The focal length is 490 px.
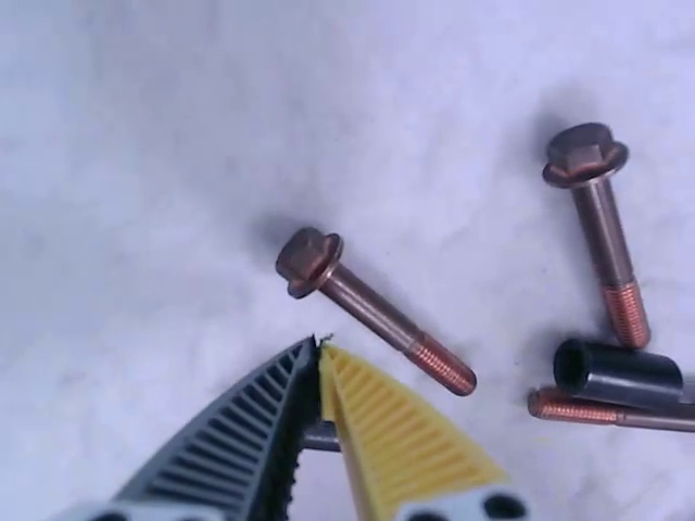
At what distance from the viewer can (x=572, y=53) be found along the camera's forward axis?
128 mm

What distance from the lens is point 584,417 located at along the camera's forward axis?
15.7 centimetres

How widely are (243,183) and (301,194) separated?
0.016 m

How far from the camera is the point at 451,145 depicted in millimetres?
134

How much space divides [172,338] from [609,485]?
0.161 metres

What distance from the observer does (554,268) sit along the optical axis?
0.147 meters

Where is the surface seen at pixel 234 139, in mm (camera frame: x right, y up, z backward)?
(-31, 33, -130)

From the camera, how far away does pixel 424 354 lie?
5.75 inches

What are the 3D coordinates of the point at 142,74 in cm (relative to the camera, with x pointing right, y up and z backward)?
(-5.2, 4.7, -12.3)

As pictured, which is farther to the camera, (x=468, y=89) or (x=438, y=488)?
(x=468, y=89)

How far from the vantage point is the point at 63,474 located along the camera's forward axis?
16.1 cm

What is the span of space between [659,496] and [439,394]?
0.324 feet

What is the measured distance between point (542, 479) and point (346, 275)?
0.107 meters

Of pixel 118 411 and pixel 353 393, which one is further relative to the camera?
pixel 118 411

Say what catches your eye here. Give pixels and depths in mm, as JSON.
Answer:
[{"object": "loose copper bolt", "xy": [375, 323], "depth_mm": 143}]

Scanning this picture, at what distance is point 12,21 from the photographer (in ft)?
0.382

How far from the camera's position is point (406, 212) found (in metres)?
0.139
